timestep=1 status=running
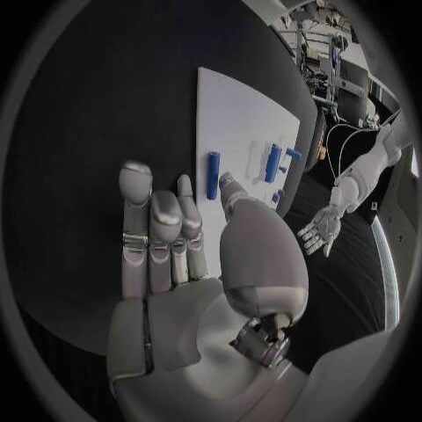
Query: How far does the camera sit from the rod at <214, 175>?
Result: As far as I can tell, the rod at <214, 175> is 14 centimetres from the camera.
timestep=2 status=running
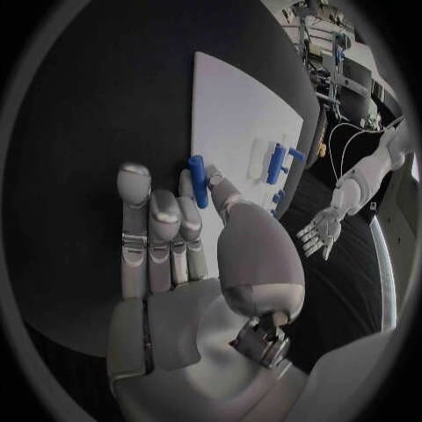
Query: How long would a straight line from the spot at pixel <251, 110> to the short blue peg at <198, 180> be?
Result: Going straight from the spot at pixel <251, 110> to the short blue peg at <198, 180> covers 11 centimetres.
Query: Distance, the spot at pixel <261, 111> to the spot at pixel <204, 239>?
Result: The direct distance between the spot at pixel <261, 111> and the spot at pixel <204, 239> works out to 19 centimetres.
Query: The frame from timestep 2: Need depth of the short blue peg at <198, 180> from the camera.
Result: The short blue peg at <198, 180> lies at roughly 12 centimetres from the camera.
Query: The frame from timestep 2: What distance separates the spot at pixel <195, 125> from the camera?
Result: Along the camera's viewing axis, the spot at pixel <195, 125> is 10 centimetres out.
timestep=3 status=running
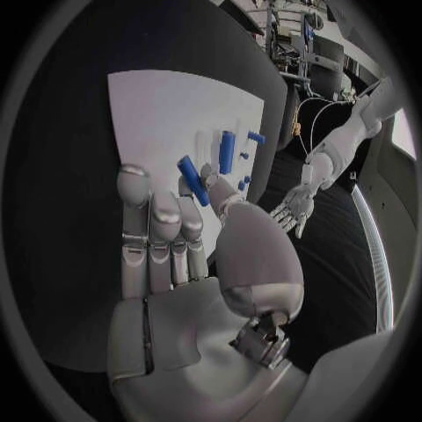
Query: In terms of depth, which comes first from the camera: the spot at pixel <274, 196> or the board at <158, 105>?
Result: In the depth comparison of the spot at pixel <274, 196> and the board at <158, 105>, the closer one is the board at <158, 105>.
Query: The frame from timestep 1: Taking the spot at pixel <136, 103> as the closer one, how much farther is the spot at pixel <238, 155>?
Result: From the camera, the spot at pixel <238, 155> is more distant than the spot at pixel <136, 103> by 10 centimetres.
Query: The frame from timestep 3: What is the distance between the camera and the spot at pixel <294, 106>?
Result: The distance between the lens and the spot at pixel <294, 106> is 99 centimetres.
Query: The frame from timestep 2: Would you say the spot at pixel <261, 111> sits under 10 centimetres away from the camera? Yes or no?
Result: No.
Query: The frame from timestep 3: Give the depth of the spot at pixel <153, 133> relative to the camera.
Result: The depth at the spot at pixel <153, 133> is 12 centimetres.
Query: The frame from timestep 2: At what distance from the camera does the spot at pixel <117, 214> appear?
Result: The camera sees the spot at pixel <117, 214> at a depth of 10 centimetres.
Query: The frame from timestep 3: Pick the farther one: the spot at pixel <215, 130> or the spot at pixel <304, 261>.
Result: In terms of distance to the camera, between the spot at pixel <215, 130> and the spot at pixel <304, 261> the larger belongs to the spot at pixel <304, 261>.
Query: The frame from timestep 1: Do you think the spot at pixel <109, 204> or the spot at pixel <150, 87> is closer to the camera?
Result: Comparing the spot at pixel <109, 204> with the spot at pixel <150, 87>, the nearer to the camera is the spot at pixel <150, 87>.
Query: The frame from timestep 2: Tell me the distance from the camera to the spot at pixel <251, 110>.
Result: Looking through the camera, the spot at pixel <251, 110> is about 13 centimetres away.
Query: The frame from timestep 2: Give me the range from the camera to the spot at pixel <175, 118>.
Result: The spot at pixel <175, 118> sits 9 centimetres from the camera.
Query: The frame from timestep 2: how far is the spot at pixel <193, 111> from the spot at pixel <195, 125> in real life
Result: The spot at pixel <193, 111> lies at a distance from the spot at pixel <195, 125> of about 1 centimetre.
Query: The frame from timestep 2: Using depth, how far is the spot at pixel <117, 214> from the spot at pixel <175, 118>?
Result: Measured point to point, the spot at pixel <117, 214> and the spot at pixel <175, 118> are 9 centimetres apart.
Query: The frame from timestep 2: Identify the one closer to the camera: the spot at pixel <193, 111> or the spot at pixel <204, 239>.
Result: In the comparison between the spot at pixel <193, 111> and the spot at pixel <204, 239>, the closer to the camera is the spot at pixel <193, 111>.
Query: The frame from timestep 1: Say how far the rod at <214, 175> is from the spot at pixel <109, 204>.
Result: The vector from the rod at <214, 175> to the spot at pixel <109, 204> has a length of 12 centimetres.
